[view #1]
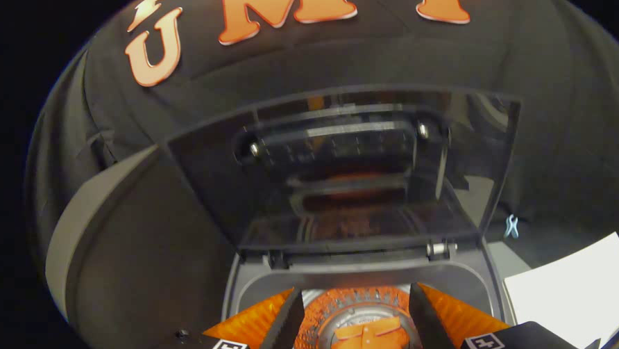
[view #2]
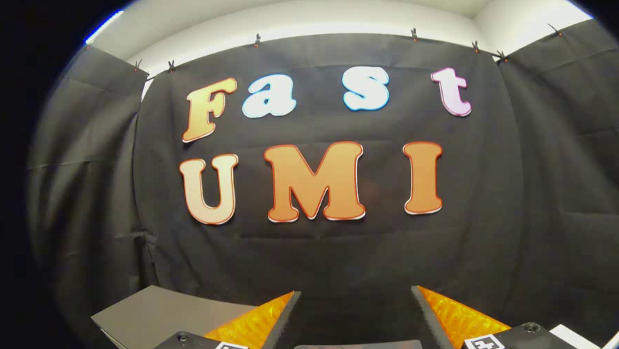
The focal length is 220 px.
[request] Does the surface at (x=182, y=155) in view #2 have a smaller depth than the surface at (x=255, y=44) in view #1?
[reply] no
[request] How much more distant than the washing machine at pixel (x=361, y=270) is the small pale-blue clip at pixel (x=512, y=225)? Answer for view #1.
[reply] 53.5 centimetres
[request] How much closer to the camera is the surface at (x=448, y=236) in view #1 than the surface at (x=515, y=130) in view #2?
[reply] 49.6 centimetres
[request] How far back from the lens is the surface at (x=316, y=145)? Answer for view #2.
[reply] 84.9 centimetres
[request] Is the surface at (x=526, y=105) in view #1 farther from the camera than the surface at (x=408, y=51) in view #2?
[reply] no
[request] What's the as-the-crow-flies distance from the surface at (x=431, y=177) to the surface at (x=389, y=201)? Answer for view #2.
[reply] 21.2 centimetres
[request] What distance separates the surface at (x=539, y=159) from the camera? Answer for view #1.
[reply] 56.4 centimetres
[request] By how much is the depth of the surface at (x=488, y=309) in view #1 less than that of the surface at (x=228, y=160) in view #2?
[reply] 72.7 centimetres
